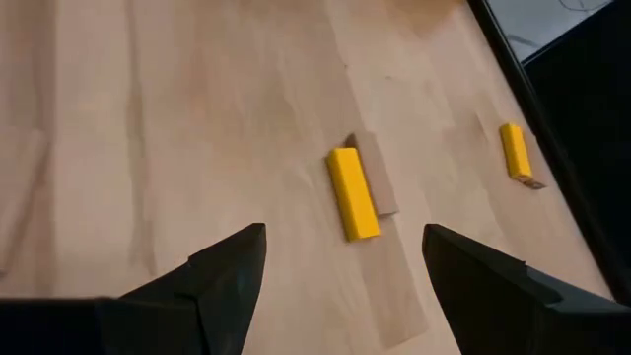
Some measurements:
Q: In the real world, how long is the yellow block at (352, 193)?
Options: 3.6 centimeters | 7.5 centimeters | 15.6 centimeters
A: 7.5 centimeters
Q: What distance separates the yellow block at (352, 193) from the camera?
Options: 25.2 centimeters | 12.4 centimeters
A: 25.2 centimeters
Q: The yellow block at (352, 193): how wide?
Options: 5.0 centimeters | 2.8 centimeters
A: 2.8 centimeters
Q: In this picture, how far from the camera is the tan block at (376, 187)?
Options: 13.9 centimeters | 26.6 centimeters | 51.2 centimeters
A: 26.6 centimeters
